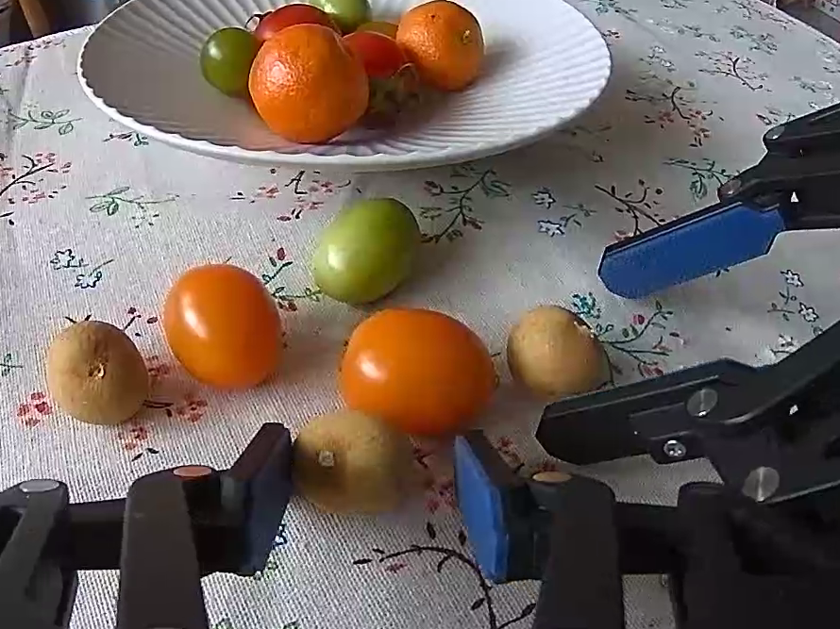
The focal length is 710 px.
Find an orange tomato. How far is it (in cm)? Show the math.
Position in the image: (222, 327)
Edge pixels: (221, 264), (221, 387)
Apparent span = 387 - 264 = 123 px
Actual span ≈ 3.1 cm
Depth = focal length · actual span / apparent span = 710 · 3.1 / 123 = 17.9 cm
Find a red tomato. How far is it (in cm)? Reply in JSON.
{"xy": [379, 55], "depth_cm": 25.1}
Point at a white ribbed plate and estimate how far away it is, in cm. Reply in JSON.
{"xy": [546, 63], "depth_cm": 26.4}
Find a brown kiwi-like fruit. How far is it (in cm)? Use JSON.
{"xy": [96, 370], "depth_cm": 16.0}
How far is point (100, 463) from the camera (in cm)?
16.0
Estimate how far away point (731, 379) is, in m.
0.120
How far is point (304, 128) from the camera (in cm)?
22.4
